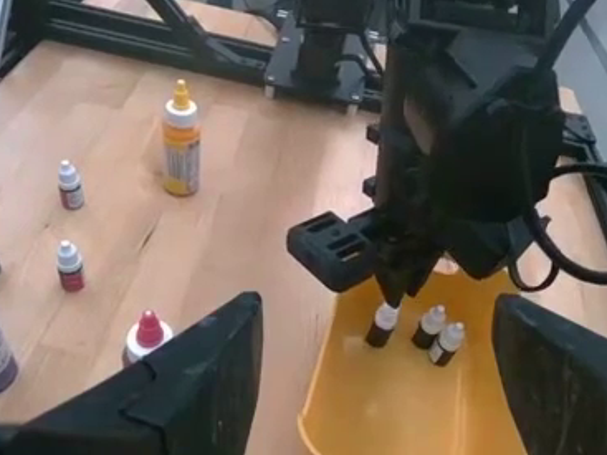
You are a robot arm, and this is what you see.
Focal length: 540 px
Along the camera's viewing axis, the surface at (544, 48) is 23.2 centimetres out.
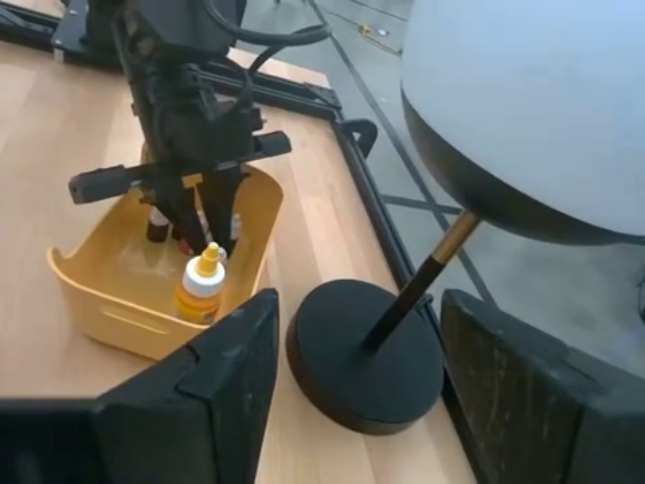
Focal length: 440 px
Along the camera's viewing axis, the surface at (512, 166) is 21.2 centimetres out.
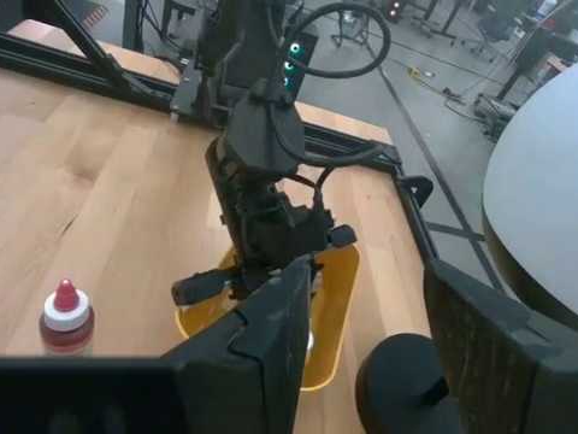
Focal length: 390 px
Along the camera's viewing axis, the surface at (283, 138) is 29.8 centimetres out.
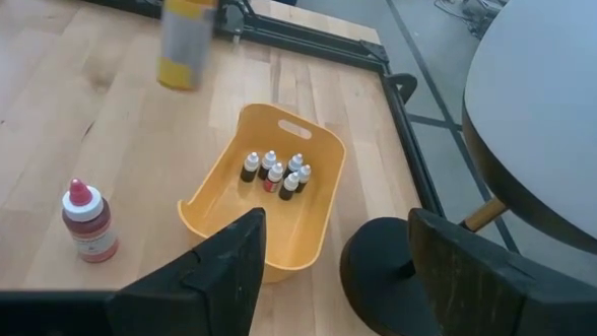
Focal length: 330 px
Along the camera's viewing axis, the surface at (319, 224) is 37.8 centimetres out.
